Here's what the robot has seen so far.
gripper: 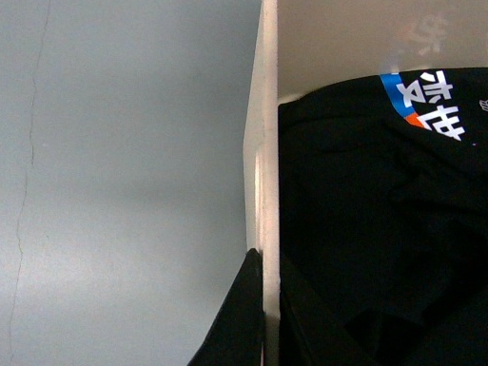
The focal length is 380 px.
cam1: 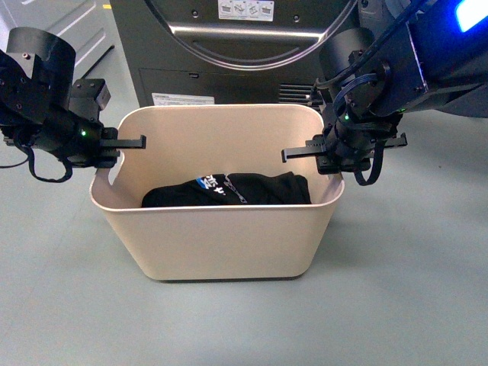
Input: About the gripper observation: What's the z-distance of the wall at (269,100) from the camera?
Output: 8.8 centimeters
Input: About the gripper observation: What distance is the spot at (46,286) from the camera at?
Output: 27.5 centimeters
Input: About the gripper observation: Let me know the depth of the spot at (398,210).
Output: 26.8 centimeters
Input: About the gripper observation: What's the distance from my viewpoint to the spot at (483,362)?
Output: 23.7 centimeters
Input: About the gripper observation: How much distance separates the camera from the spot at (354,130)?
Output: 27.5 centimeters
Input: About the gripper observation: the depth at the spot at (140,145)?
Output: 29.4 centimeters
